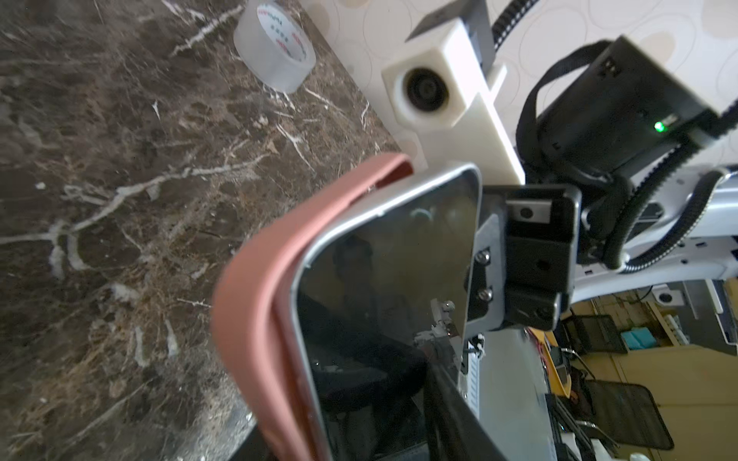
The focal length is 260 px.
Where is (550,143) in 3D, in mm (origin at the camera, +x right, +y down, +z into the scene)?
(119, -52, 166)

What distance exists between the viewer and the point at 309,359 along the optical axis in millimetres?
55

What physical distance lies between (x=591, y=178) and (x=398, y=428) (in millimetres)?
182

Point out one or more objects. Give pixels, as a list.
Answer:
- pink case (256,287)

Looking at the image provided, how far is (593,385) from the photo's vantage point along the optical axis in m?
2.149

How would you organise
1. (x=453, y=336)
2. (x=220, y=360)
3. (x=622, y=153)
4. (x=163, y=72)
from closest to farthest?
(x=453, y=336) < (x=622, y=153) < (x=220, y=360) < (x=163, y=72)

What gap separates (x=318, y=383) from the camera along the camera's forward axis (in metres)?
0.061

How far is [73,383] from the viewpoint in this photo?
0.141m

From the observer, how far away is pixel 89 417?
0.141m

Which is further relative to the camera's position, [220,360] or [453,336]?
[220,360]

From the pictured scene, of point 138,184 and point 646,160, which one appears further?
point 138,184

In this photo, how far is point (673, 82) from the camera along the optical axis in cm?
12.4

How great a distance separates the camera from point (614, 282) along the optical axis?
32.7 cm

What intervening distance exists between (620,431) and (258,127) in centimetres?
301.5

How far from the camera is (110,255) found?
17.1 centimetres

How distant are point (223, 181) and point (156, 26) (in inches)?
6.39

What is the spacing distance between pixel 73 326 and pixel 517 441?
0.656 meters

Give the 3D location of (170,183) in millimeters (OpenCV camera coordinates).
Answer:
(-162, -37, 214)
